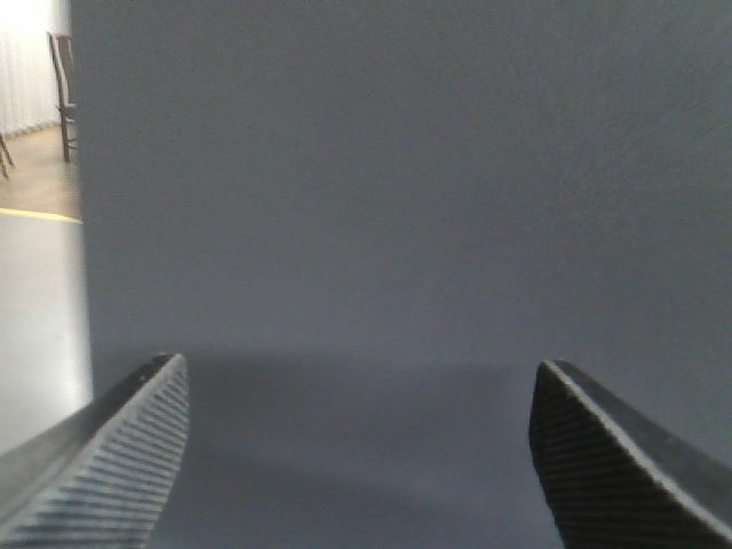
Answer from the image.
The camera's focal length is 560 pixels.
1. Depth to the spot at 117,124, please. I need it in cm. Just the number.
17.4
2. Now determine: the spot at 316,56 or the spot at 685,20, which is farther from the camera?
spot at 316,56
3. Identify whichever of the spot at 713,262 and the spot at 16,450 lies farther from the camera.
spot at 713,262
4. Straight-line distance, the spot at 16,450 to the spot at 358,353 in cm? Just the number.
14.6
